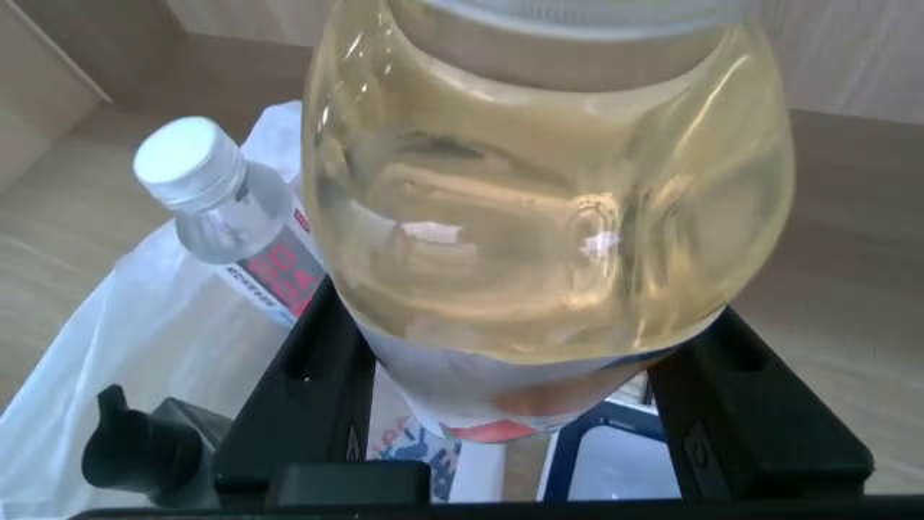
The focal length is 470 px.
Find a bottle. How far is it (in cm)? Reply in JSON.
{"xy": [228, 197], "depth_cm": 19.9}
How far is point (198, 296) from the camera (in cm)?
31.3
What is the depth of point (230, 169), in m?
0.196
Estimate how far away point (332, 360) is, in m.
0.084
